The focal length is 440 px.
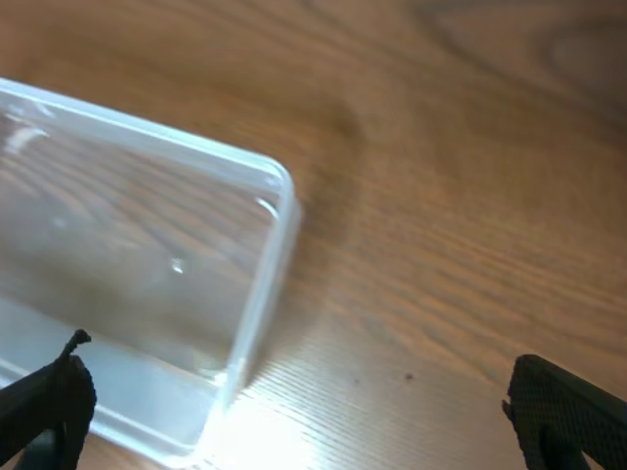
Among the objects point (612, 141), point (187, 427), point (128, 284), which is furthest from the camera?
point (128, 284)

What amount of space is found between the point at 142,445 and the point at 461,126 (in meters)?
0.302

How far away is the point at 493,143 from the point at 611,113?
0.081 metres

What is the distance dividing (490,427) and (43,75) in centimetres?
47.9

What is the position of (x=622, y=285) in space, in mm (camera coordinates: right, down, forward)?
(212, 35, 305)

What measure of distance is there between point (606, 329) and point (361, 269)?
17.1 centimetres

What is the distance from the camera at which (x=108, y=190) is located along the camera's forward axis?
0.374m

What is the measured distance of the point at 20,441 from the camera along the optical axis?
71mm

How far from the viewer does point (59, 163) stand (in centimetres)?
38.4

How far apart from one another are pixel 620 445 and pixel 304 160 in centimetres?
29.9

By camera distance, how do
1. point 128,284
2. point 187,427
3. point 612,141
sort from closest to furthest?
point 187,427 < point 612,141 < point 128,284

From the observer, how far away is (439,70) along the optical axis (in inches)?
13.14

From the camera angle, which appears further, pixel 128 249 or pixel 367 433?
pixel 128 249

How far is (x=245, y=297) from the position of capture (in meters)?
0.347

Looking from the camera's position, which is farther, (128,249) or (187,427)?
(128,249)

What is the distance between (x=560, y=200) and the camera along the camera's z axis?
31.5cm

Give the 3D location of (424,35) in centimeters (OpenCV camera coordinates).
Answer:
(8.6, -15.4, 33.7)

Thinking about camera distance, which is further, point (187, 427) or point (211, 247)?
point (211, 247)

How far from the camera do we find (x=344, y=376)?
1.085 feet

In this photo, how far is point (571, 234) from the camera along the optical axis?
31.3 centimetres

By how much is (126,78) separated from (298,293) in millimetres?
243

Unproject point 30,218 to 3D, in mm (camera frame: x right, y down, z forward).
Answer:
(-259, -15, 385)

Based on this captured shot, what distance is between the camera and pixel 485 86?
1.076 ft
